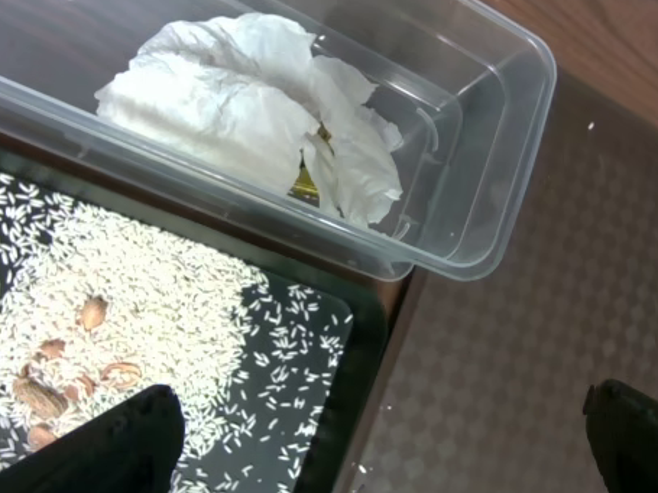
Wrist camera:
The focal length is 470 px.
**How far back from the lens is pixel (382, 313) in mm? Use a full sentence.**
From the lens, pixel (382, 313) is about 301 millimetres away.

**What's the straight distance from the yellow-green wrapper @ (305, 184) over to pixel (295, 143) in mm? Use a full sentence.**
A string stretched from the yellow-green wrapper @ (305, 184) to pixel (295, 143) would measure 22 millimetres.

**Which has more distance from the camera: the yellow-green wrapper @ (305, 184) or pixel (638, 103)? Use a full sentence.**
Between the yellow-green wrapper @ (305, 184) and pixel (638, 103), the one that lies farther from the camera is pixel (638, 103).

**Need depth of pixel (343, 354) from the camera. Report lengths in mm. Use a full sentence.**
From the viewpoint of this photo, pixel (343, 354) is 298 millimetres away.

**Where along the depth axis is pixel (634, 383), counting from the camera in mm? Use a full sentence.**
Pixel (634, 383) is at a depth of 343 millimetres.

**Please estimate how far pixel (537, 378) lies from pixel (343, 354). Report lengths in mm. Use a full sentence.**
The distance of pixel (537, 378) from pixel (343, 354) is about 147 millimetres.

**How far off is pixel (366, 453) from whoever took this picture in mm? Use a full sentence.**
From the lens, pixel (366, 453) is about 296 millimetres away.

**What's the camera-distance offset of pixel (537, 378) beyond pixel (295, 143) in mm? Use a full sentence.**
The depth of pixel (537, 378) exceeds that of pixel (295, 143) by 87 millimetres.

